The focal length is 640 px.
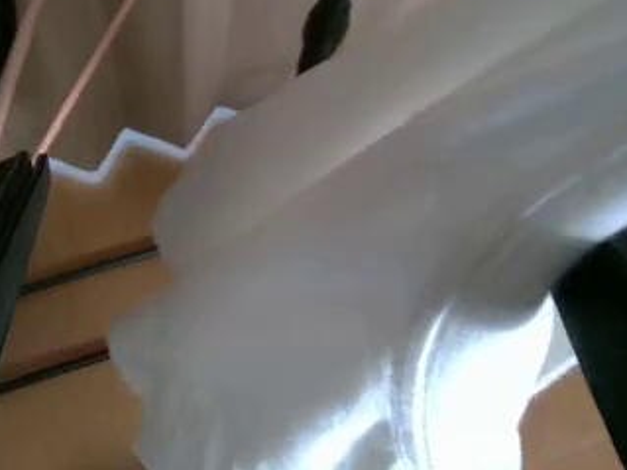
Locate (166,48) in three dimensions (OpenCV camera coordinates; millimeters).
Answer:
(-239, -301, 1006)

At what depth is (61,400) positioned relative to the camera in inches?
45.98

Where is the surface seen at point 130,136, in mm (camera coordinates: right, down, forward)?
(-384, -205, 1304)

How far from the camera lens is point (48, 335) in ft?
3.938

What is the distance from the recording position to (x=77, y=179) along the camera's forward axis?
131.5cm

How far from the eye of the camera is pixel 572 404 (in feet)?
4.505

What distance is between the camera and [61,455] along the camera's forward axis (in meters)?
1.137

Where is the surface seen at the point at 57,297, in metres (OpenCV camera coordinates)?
(-0.505, 0.125, 1.228)

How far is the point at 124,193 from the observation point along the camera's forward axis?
1332 mm

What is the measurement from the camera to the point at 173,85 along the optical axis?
109.9 centimetres

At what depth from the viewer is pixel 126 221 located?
4.304 feet

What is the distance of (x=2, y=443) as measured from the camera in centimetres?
112.0
